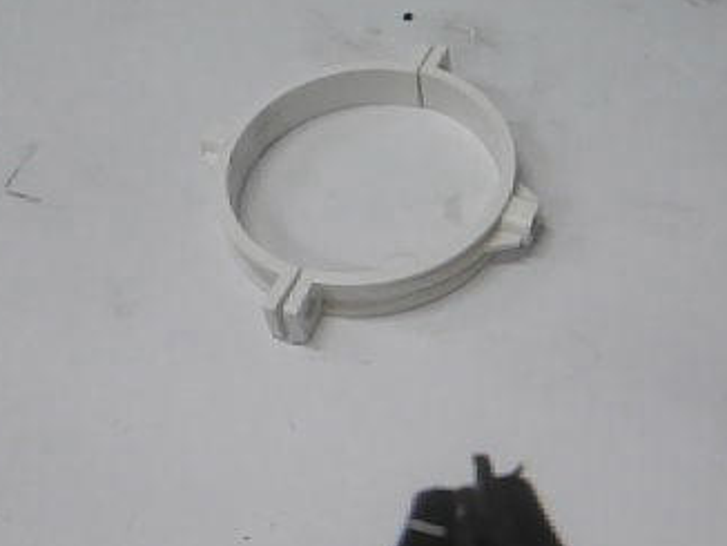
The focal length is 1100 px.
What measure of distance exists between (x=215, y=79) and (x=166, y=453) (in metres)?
0.189

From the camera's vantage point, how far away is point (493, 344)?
0.406 metres

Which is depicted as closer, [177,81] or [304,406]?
[304,406]

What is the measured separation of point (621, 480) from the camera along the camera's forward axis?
0.366m

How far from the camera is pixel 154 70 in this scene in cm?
51.6

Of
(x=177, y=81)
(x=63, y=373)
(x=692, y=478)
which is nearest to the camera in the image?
(x=692, y=478)

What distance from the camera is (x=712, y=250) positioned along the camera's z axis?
0.418 m

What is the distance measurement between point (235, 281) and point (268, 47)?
0.134 m

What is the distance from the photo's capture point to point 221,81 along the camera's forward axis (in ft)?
1.663

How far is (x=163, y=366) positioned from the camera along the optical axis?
0.418 m

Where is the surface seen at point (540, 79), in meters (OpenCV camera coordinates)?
(0.079, -0.087, 0.485)

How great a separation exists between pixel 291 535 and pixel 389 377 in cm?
6.7

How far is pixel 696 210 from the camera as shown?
0.431 m

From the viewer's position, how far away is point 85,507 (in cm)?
38.6

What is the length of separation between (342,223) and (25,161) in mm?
145

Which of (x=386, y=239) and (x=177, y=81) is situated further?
(x=177, y=81)

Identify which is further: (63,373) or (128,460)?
(63,373)

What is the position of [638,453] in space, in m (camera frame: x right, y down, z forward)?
(0.095, 0.062, 0.372)

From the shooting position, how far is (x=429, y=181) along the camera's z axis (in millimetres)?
458

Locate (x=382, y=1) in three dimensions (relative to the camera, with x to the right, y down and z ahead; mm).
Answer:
(9, -130, 527)

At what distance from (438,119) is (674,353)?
152mm

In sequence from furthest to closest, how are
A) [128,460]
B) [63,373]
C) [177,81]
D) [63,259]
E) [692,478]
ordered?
[177,81] → [63,259] → [63,373] → [128,460] → [692,478]

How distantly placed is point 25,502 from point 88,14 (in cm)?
25.5
